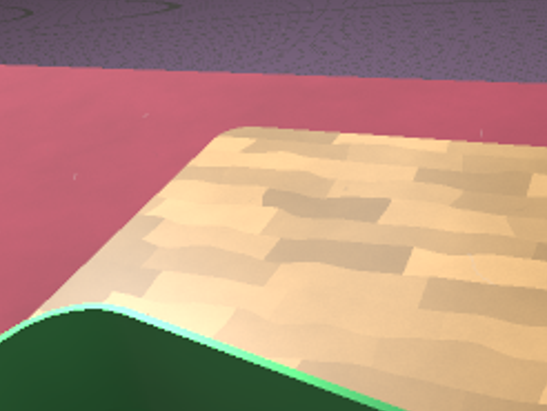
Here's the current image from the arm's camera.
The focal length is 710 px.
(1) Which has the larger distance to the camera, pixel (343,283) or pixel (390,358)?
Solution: pixel (343,283)
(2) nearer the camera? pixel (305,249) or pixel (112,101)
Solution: pixel (305,249)
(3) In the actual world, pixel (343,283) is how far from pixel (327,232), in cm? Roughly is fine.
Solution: roughly 3 cm
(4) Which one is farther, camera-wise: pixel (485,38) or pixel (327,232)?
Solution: pixel (485,38)
